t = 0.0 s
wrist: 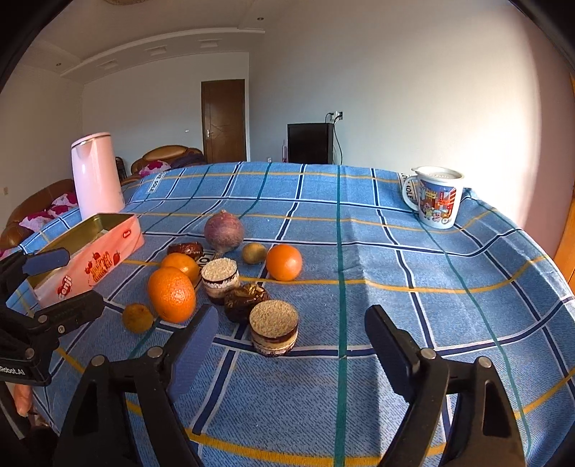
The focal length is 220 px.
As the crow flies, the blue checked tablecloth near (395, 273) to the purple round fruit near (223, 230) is 19.3 cm.
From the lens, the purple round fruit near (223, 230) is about 23.6 cm away.
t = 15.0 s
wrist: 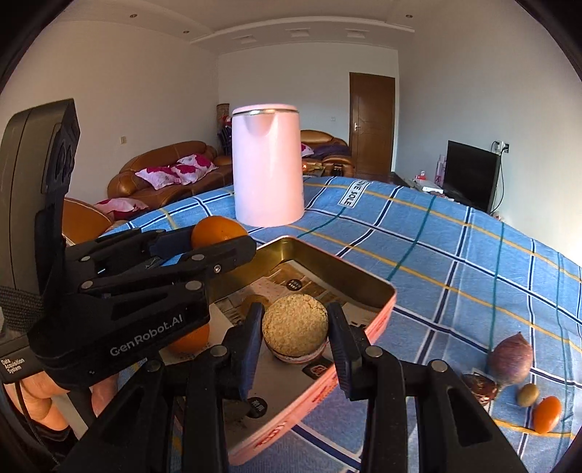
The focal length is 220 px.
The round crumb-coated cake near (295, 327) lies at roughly 10.3 cm from the camera.
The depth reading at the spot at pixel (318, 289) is 24.9 cm.
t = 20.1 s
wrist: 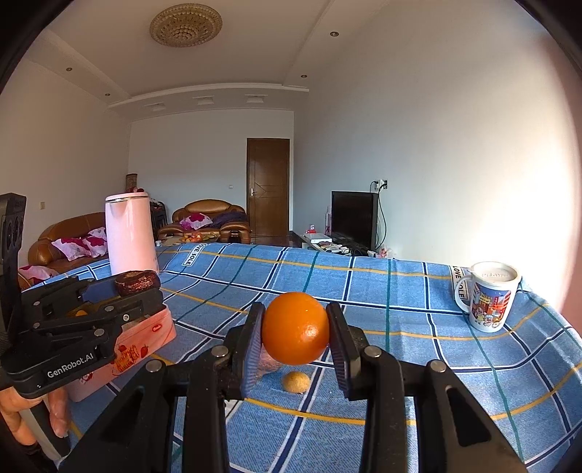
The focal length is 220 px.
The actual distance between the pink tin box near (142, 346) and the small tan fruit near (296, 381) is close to 19.5 cm.
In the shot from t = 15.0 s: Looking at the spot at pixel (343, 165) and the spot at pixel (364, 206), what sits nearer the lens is the spot at pixel (364, 206).
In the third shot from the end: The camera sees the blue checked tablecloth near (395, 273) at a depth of 21.7 cm.
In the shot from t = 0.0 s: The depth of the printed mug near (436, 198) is 30.2 cm.
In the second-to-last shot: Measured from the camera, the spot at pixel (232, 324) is 20.5 cm away.
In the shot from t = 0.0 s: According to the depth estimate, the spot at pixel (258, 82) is 303.1 cm from the camera.
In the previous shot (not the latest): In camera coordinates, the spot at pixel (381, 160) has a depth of 390.1 cm.
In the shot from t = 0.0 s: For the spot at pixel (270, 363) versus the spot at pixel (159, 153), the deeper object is the spot at pixel (159, 153).
